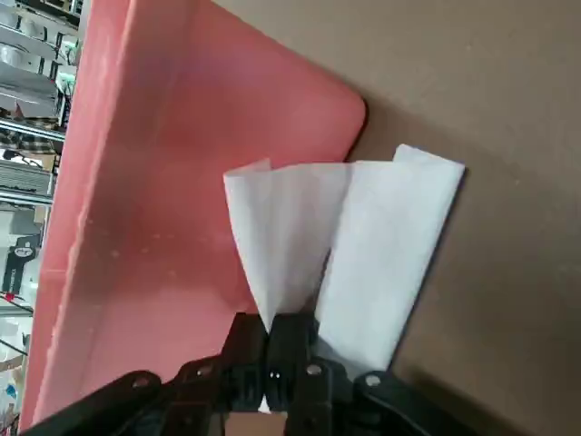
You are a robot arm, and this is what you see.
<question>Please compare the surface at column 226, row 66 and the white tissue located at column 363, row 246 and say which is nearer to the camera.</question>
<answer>The surface at column 226, row 66.</answer>
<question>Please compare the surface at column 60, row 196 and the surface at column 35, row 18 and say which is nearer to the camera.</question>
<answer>The surface at column 60, row 196.</answer>
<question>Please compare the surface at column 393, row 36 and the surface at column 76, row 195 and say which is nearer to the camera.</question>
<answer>The surface at column 393, row 36.</answer>
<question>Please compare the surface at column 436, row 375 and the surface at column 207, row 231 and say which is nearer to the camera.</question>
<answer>The surface at column 436, row 375.</answer>
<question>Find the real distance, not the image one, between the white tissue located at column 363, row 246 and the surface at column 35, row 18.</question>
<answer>About 403.0 cm.</answer>
